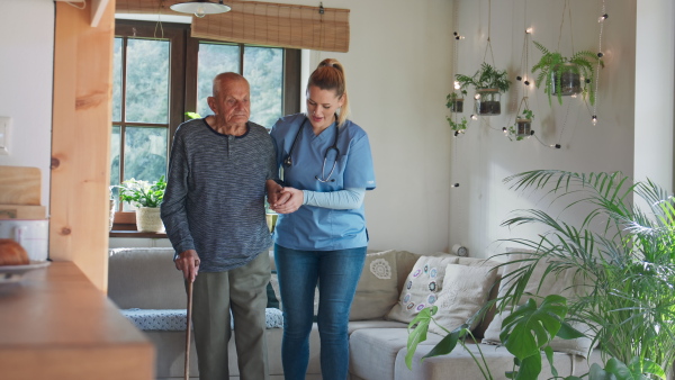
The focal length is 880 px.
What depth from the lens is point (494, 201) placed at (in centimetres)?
480

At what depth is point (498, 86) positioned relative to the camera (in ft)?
15.0

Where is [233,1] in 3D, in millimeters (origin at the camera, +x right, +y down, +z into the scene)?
(-569, -1030, 4793)

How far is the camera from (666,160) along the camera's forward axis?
3.68 m

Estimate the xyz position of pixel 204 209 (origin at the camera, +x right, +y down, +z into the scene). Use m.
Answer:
(-0.42, 0.06, 2.78)

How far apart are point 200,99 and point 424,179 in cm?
143

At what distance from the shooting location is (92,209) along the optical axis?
67.1 inches

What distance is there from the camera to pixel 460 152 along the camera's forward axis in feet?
17.3

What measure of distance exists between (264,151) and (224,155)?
157mm

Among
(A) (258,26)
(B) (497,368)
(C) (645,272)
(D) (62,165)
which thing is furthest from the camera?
(A) (258,26)

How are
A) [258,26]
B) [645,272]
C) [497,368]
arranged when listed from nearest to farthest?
1. [645,272]
2. [497,368]
3. [258,26]

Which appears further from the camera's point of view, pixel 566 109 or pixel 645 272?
pixel 566 109

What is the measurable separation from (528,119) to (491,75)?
441 millimetres

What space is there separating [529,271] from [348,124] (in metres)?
0.78

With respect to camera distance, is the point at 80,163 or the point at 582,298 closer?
the point at 80,163

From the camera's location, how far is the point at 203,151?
9.07ft

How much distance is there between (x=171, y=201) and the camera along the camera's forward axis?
2.77 m

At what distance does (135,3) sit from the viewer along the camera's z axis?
468 cm

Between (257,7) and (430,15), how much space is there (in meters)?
1.13

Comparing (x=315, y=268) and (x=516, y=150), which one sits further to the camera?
(x=516, y=150)

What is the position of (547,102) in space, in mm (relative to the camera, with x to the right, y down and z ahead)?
(1016, -422, 4246)

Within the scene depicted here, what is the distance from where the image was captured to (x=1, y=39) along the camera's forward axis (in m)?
1.65

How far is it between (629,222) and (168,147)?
118 inches
